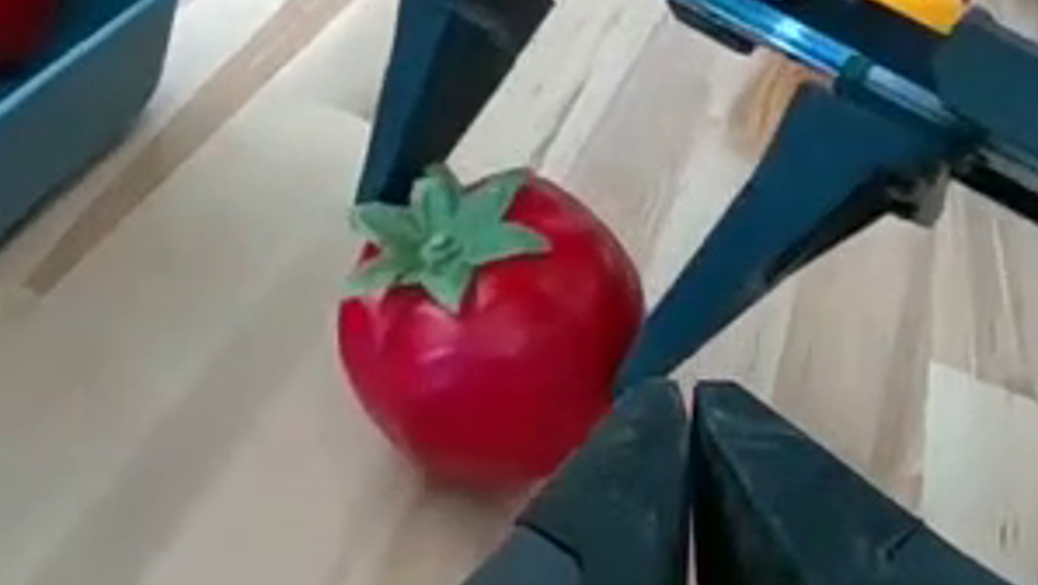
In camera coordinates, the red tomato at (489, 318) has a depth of 0.222 metres.
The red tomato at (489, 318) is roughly 0.060 metres across.
